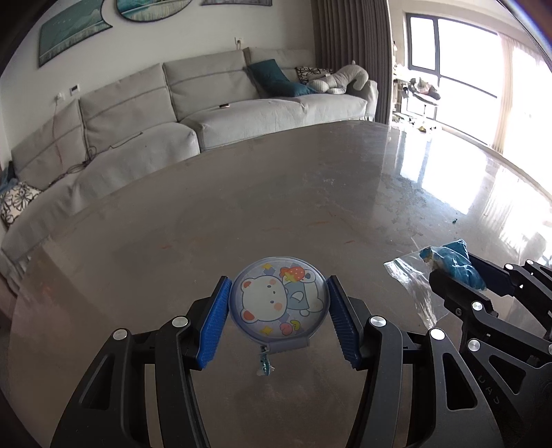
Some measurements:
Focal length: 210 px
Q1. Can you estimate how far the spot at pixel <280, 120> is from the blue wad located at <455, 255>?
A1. ~1.295 metres

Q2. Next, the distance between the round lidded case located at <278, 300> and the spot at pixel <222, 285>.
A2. ~0.030 metres

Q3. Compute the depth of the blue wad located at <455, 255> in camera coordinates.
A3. ~0.114 metres

